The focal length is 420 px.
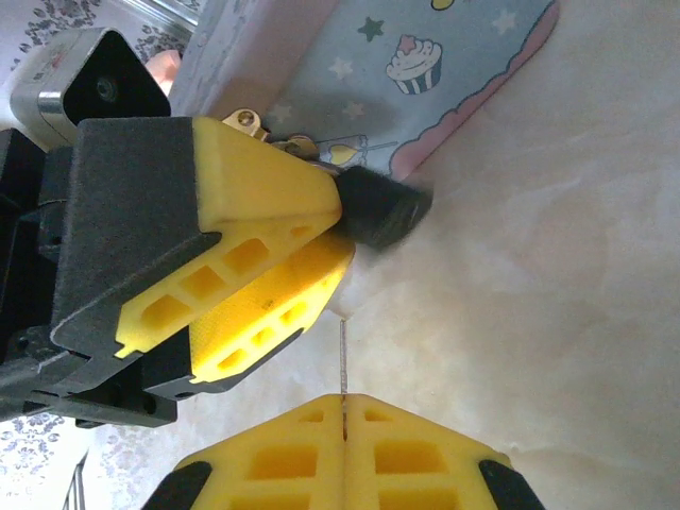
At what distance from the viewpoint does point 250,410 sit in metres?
0.213

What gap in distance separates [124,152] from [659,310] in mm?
119

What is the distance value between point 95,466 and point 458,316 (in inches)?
22.59

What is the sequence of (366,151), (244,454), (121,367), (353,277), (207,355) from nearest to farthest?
(244,454) → (121,367) → (207,355) → (366,151) → (353,277)

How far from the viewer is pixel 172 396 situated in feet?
0.432

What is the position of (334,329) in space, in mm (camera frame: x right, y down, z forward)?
(-3, 31, 171)

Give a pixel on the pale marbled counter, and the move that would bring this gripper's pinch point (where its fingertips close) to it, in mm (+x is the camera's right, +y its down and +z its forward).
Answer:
(553,298), offset (50, -25, 6)

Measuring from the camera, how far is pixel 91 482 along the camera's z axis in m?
0.498

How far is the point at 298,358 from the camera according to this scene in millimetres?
188

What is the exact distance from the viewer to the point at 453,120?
5.46 inches

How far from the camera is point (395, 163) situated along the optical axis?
6.00 inches

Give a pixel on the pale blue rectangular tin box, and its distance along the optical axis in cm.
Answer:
(425, 74), 12.3 cm

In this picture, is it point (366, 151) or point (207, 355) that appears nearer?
point (207, 355)

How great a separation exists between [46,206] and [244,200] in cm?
5.6

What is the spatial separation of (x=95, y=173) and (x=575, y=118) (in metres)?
0.119

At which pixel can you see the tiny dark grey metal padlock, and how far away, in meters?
(380, 208), 0.118 meters

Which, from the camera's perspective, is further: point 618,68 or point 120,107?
point 120,107

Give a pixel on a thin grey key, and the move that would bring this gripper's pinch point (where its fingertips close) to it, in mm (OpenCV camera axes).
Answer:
[343,356], offset (0, 3, 64)

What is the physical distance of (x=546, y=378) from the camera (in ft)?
0.314

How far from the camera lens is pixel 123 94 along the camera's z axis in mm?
154

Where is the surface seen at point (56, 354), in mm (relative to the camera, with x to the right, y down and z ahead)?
(-59, 21, 85)
